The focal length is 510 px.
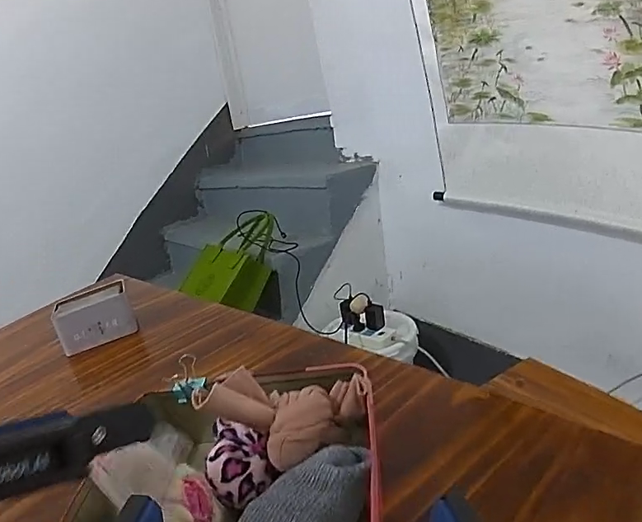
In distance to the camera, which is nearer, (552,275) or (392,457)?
(392,457)

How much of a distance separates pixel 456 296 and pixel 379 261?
31.2cm

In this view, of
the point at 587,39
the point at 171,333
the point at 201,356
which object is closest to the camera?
the point at 201,356

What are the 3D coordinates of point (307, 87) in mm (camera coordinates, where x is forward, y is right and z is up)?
(1856, -43, 664)

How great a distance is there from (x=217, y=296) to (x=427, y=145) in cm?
73.6

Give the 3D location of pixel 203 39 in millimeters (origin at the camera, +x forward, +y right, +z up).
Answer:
(2154, -516, 1047)

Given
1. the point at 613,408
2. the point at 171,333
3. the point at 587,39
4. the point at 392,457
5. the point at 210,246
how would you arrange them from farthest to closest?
the point at 210,246 > the point at 587,39 > the point at 613,408 > the point at 171,333 > the point at 392,457

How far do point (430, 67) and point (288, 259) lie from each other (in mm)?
694

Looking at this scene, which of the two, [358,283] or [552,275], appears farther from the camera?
[358,283]

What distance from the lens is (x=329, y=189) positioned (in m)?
1.560

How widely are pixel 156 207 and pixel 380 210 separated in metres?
1.032

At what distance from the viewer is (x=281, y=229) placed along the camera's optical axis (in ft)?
5.858

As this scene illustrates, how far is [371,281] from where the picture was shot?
5.599ft

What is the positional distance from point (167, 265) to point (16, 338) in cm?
149.0

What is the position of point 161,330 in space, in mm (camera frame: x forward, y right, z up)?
(646, -212, -88)

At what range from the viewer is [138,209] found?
209.3 centimetres

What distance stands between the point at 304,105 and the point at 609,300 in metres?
1.308

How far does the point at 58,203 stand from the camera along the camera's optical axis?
1862 millimetres

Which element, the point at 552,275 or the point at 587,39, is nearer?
the point at 587,39

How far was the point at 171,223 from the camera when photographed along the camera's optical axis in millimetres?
2206

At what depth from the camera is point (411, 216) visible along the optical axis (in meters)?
1.561

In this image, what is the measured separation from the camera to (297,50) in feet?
6.008

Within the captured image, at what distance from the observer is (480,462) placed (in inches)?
12.37
